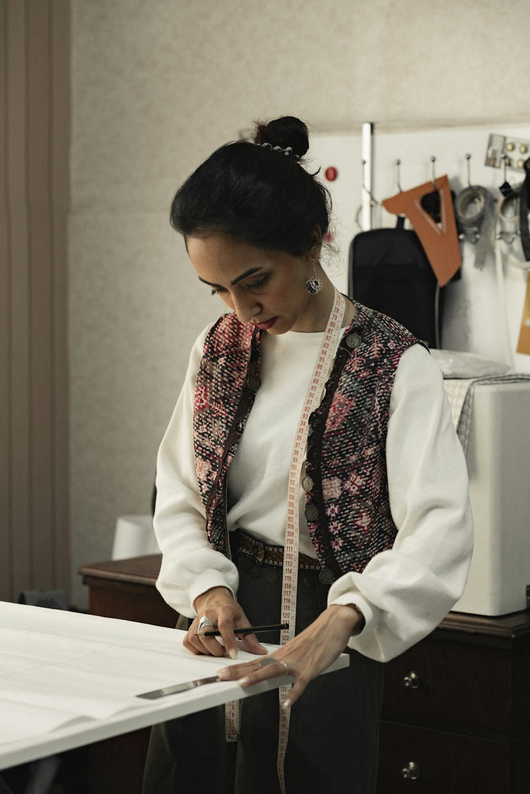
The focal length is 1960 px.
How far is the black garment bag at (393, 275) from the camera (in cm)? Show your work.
Opposite edges: (384, 228), (429, 347)
True size across the line of sight ≈ 22.9 cm
Size in the image = √((429 − 384)² + (347 − 228)²) = 127 px
Distance = focal length × true size / size in the image = 1960 × 22.9 / 127 = 353.4 cm
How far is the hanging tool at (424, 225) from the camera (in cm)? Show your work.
Opposite edges: (409, 189), (446, 284)
True size across the line of sight ≈ 18.3 cm
Size in the image = √((446 − 409)² + (284 − 189)²) = 102 px
Distance = focal length × true size / size in the image = 1960 × 18.3 / 102 = 351.6 cm
